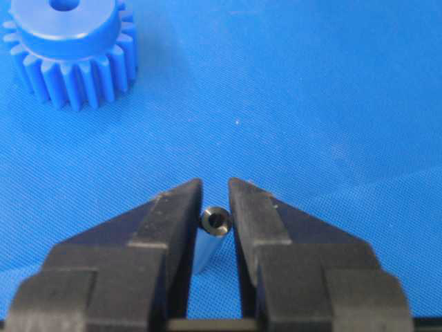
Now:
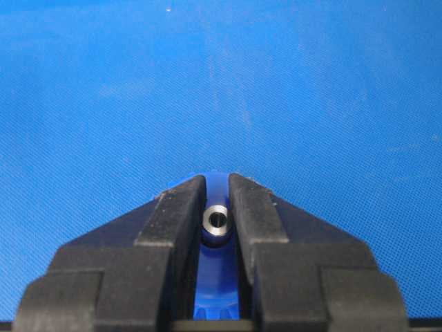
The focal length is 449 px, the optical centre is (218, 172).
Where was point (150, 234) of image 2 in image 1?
on the gripper
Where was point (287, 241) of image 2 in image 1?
on the gripper
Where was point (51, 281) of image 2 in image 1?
on the gripper
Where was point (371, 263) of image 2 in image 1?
on the gripper
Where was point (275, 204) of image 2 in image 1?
on the gripper
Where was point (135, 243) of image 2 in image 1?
on the gripper
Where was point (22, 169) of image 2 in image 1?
out of view
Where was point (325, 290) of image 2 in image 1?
on the gripper
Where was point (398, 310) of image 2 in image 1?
on the gripper
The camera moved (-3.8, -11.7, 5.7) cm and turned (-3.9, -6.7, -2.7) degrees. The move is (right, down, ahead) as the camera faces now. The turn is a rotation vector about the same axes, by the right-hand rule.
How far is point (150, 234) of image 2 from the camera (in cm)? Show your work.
Same point in image 1: it moves with the camera, so can't triangulate
Depth: about 10.3 cm
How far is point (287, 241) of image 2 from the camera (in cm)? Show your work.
Same point in image 1: it moves with the camera, so can't triangulate
Depth: about 9.7 cm
